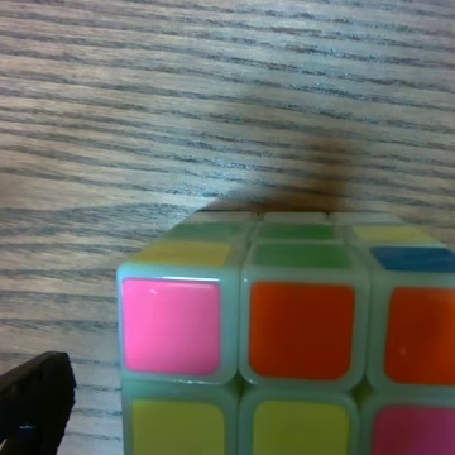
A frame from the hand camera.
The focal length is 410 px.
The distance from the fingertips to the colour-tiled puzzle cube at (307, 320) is 4 cm.
